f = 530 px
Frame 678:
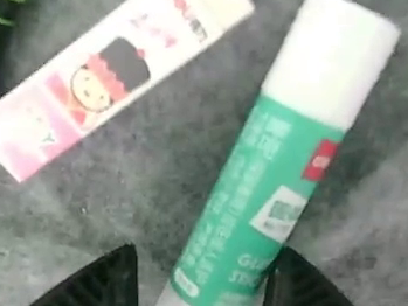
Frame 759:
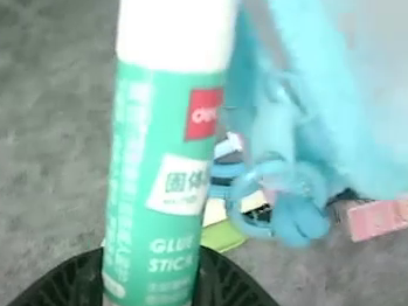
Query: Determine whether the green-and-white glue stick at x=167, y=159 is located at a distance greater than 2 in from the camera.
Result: yes
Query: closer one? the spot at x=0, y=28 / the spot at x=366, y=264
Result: the spot at x=0, y=28
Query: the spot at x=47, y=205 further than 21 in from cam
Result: no
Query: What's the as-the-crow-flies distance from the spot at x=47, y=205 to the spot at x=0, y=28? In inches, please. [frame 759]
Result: 2.9 in
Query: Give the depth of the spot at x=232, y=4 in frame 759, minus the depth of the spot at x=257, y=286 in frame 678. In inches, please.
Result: -1.0 in
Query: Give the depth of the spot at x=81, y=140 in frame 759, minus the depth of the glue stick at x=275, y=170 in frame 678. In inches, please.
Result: 4.4 in
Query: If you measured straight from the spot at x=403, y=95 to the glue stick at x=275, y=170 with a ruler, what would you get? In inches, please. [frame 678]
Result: 1.5 in
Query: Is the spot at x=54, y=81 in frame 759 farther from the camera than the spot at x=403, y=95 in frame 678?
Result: yes
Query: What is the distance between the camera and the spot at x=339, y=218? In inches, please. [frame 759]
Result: 9.4 in
